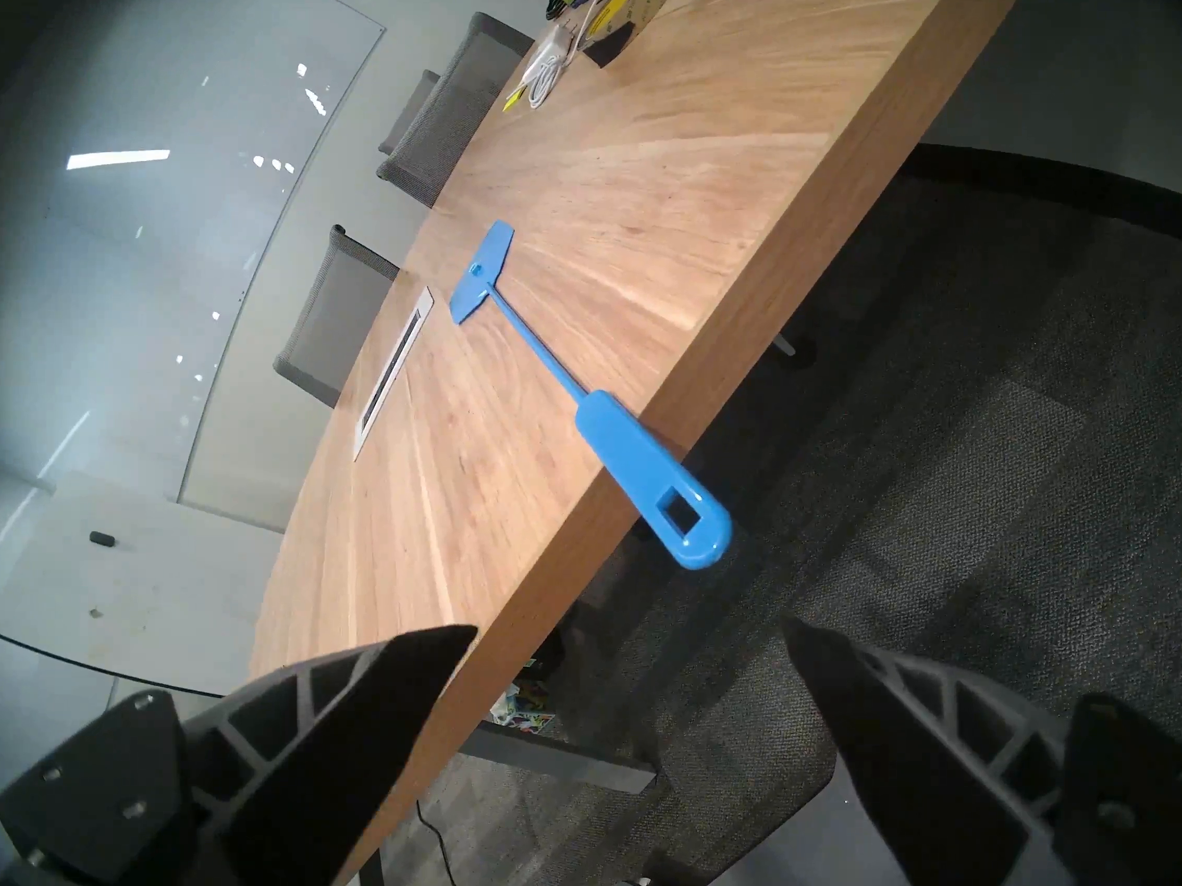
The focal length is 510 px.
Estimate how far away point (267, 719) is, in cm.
6.5
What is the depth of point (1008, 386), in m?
0.760
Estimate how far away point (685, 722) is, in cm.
103.2
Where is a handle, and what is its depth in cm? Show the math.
Location: (651, 476)
Endpoints: (629, 496), (674, 459)
Span in pixels = √((674 − 629)² + (496 − 459)²) = 58 px
Real span ≈ 2.1 cm
Depth = focal length × real span / span in pixels = 510 × 2.1 / 58 = 18.5 cm
